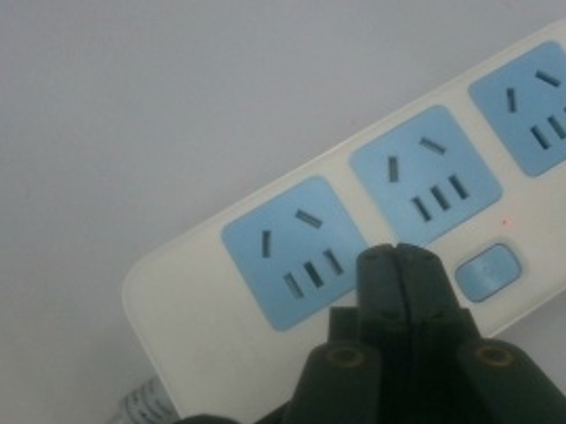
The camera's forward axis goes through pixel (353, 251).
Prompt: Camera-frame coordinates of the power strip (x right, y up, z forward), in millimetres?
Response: (52, 25, 133)

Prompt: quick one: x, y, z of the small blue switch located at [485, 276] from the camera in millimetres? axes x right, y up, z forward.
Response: (37, -7, 128)

